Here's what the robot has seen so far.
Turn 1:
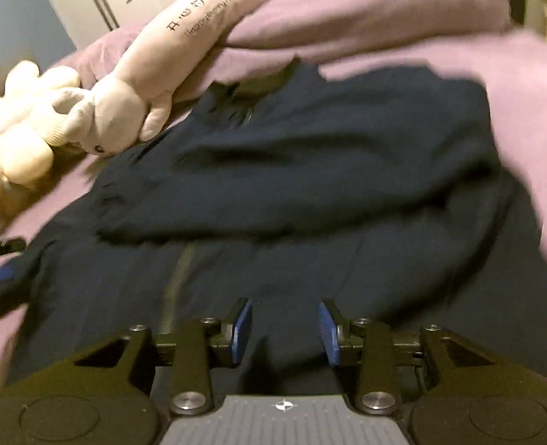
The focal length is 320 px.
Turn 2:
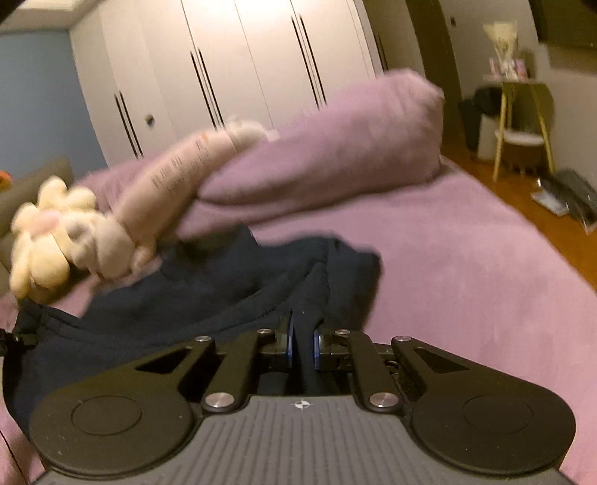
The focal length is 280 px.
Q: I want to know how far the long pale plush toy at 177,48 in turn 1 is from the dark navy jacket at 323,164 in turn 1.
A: 44.6 cm
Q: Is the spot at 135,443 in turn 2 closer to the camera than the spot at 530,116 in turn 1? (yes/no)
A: yes
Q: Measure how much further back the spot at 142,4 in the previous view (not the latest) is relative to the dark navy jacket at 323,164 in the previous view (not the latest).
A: 141.4 cm
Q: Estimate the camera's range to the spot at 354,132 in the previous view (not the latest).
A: 26.8 cm
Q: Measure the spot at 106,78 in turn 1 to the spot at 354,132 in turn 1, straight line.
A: 55.8 cm
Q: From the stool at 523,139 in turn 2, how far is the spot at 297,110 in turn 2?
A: 163.4 cm
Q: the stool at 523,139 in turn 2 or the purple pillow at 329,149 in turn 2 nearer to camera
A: the purple pillow
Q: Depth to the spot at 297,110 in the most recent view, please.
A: 187.2 cm
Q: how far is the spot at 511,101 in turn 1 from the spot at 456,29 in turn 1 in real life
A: 24.2 cm
